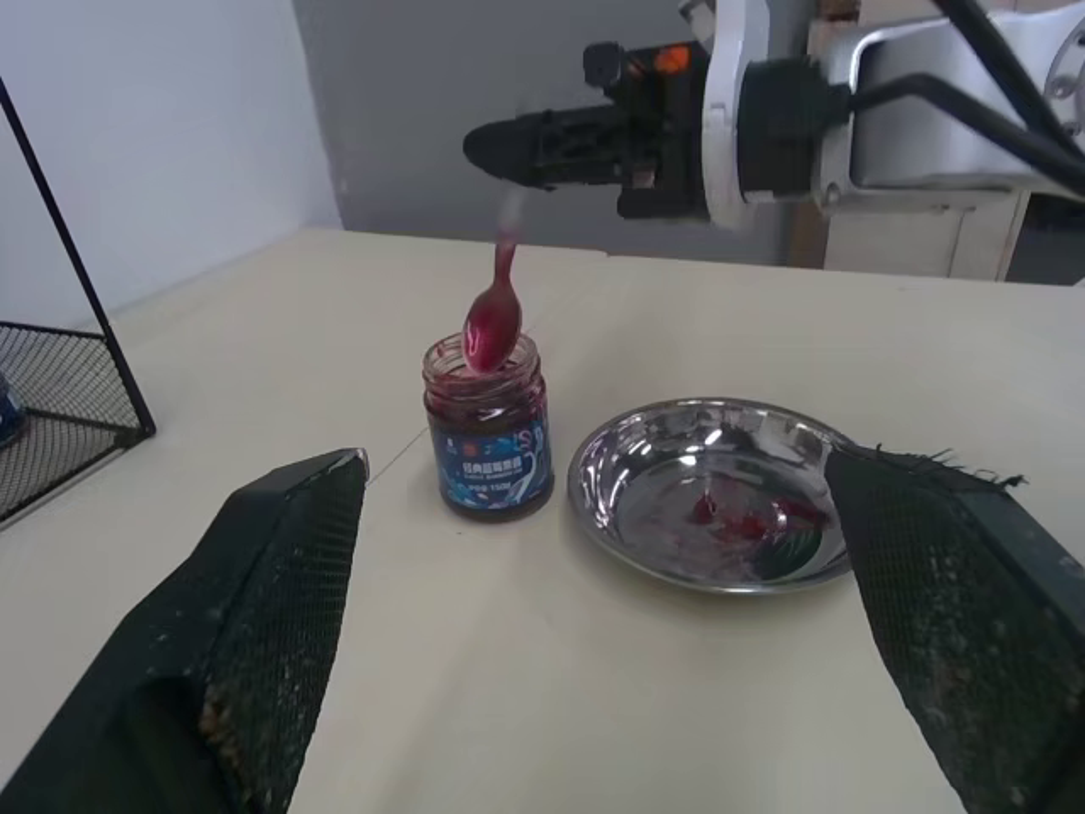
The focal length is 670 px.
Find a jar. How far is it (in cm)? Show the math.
Position in the image: (487, 416)
Opposite edges: (432, 431), (547, 421)
Apparent size = sqrt((547 - 432)**2 + (431 - 421)**2) = 115 px
Actual size ~ 5.2 cm
Depth = focal length * actual size / apparent size = 670 * 5.2 / 115 = 30.3 cm
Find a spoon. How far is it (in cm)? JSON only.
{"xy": [492, 326], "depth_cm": 27.7}
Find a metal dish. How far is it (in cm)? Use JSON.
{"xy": [702, 490], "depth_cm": 31.9}
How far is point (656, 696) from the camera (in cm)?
23.9
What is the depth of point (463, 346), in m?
0.294
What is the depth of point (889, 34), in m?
0.200
